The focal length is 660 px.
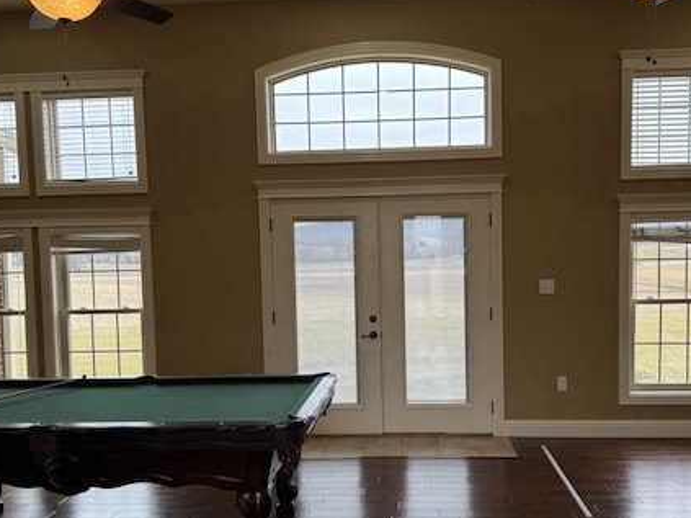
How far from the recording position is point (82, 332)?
5.90m

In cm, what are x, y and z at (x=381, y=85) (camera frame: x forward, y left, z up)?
(571, -31, 146)

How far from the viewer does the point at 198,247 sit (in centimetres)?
575

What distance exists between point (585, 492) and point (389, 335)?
2072mm

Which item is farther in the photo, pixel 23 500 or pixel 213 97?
pixel 213 97

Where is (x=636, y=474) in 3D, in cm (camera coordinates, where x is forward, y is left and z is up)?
(448, -202, -150)

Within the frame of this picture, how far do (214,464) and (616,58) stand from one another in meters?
4.49

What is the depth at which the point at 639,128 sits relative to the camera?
5442mm

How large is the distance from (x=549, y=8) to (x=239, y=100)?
2.66 meters

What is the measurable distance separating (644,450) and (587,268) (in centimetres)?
151

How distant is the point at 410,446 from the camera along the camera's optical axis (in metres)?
5.29

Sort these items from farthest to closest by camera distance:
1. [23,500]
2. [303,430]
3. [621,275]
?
[621,275] > [23,500] > [303,430]

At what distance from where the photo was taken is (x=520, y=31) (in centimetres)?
549

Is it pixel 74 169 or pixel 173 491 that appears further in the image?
pixel 74 169

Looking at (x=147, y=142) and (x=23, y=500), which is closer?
(x=23, y=500)

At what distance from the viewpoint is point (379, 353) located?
565 cm

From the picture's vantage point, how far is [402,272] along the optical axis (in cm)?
564

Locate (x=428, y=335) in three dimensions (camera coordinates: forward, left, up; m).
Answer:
(5.65, -0.72, -0.66)

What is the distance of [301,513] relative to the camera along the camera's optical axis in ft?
13.0

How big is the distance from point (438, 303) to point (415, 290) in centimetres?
22

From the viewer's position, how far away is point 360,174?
5.62 metres

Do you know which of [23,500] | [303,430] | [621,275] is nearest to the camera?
[303,430]

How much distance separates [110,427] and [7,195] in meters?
3.66
